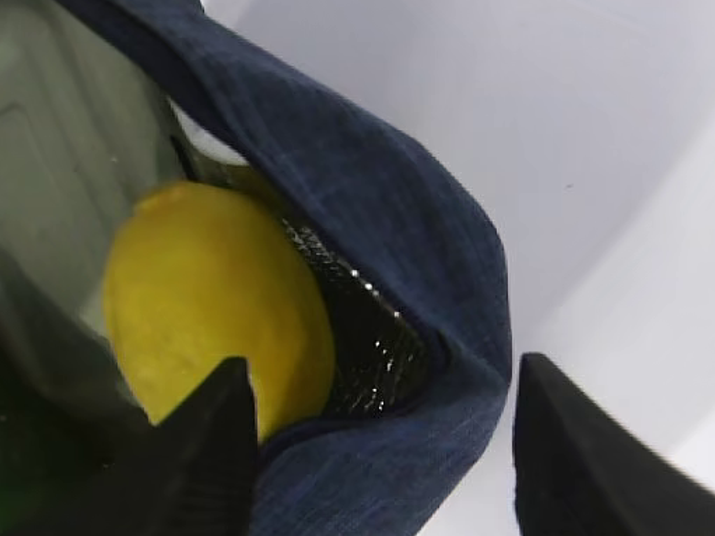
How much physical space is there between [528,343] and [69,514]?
0.670 feet

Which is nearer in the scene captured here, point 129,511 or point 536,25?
point 129,511

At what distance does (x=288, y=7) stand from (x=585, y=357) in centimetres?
17.8

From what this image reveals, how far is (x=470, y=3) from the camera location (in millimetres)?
249

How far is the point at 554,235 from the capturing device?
0.247 meters

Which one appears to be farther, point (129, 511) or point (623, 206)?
point (623, 206)

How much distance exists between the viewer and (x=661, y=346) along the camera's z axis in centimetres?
23.8

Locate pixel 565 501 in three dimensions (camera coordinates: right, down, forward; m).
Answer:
(0.027, 0.030, 0.089)

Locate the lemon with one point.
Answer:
[217,307]

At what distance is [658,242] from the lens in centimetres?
23.4

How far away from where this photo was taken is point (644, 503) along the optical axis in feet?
0.242

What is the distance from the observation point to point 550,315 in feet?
0.824

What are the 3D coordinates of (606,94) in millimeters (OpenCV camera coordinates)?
(86, -60, 235)

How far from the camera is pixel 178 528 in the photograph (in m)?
0.081

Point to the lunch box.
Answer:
[20,158]

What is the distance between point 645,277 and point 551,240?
0.113ft

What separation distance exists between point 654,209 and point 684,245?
0.016 meters

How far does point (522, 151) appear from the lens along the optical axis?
248 mm
